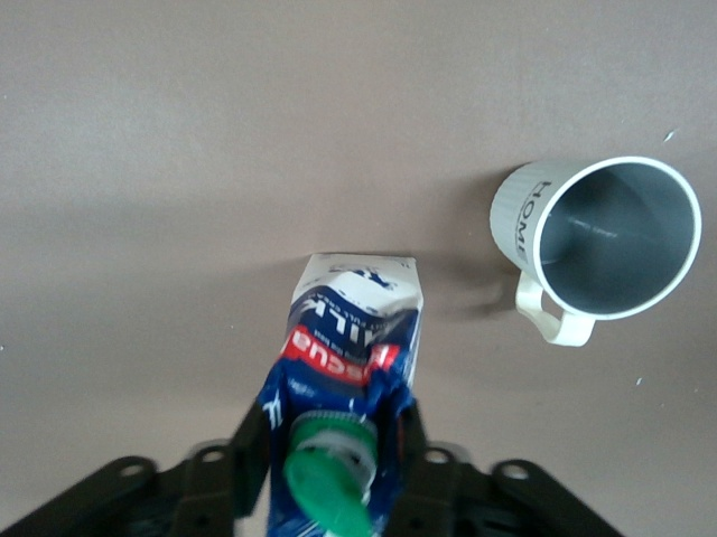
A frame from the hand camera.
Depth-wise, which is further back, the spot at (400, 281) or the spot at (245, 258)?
The spot at (245, 258) sits farther back.

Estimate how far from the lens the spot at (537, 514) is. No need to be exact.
I'd estimate 93 mm.

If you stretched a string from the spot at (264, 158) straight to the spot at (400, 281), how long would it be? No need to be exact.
131 mm or so.

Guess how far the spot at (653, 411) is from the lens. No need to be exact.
Depth: 345 mm.

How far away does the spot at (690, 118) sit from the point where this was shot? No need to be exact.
Approximately 286 mm.

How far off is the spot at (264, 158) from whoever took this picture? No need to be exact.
299 mm from the camera.

